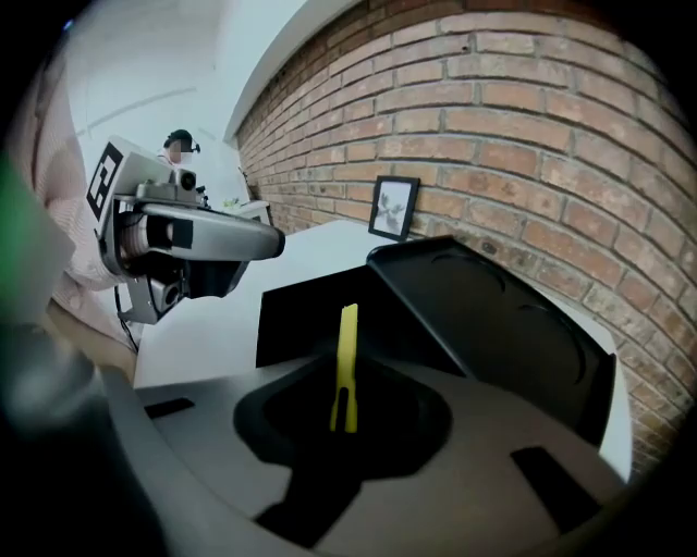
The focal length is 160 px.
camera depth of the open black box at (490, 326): 10 centimetres
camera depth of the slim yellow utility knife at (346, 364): 10 centimetres
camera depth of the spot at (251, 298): 25 centimetres
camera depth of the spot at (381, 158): 36 centimetres
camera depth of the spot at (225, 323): 20 centimetres
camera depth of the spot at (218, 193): 88 centimetres
